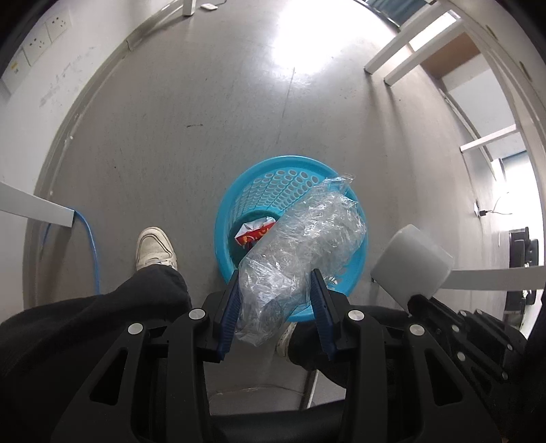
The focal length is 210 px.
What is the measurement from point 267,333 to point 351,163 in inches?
28.14

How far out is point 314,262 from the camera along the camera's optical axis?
12.4 cm

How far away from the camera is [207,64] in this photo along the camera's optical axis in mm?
574

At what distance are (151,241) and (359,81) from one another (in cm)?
110.6

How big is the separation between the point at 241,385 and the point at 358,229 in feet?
1.952

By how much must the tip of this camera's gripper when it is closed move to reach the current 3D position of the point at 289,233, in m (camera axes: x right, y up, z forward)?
(0.009, 0.030, 0.003)

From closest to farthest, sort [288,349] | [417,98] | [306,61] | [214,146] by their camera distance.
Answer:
[288,349], [214,146], [306,61], [417,98]

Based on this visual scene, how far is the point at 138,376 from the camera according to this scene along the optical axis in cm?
4.1

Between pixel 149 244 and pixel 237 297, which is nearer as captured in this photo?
pixel 237 297

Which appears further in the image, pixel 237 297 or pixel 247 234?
pixel 247 234

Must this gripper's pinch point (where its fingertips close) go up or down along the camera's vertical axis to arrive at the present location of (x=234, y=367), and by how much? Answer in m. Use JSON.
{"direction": "down", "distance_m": 0.367}

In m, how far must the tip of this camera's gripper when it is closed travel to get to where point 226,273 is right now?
0.170

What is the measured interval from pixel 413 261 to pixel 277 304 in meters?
0.115

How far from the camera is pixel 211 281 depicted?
1.665 ft

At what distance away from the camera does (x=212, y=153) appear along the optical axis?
549 mm

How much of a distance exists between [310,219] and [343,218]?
1.08 inches

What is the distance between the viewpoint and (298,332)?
48.6cm

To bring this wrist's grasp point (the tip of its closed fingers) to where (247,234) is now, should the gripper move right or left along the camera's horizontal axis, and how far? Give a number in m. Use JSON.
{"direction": "left", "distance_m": 0.068}

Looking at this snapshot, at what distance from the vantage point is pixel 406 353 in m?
0.053

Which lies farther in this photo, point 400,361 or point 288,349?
point 288,349

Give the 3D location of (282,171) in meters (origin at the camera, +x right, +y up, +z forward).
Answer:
(0.012, 0.095, 0.362)

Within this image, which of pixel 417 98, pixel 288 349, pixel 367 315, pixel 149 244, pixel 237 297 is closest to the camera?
pixel 367 315

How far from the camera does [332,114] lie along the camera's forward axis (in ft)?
2.327

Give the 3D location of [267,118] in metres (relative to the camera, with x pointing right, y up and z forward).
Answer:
(-0.029, 0.347, 0.617)

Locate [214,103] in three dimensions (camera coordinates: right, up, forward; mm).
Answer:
(-195, 391, 567)

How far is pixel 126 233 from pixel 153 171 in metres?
0.181

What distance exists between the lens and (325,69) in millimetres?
749
